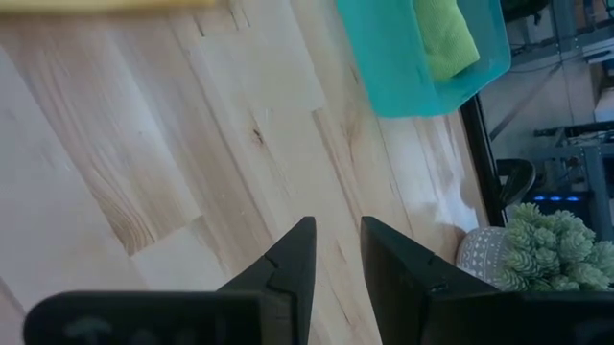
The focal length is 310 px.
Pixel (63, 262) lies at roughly 14.5 centimetres from the camera.
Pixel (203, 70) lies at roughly 19.4 centimetres from the camera.
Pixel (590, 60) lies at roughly 361.8 centimetres from the camera.
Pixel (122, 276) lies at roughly 16.0 centimetres from the camera.
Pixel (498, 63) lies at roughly 35.0 centimetres from the camera.
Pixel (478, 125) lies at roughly 41.4 centimetres from the camera.
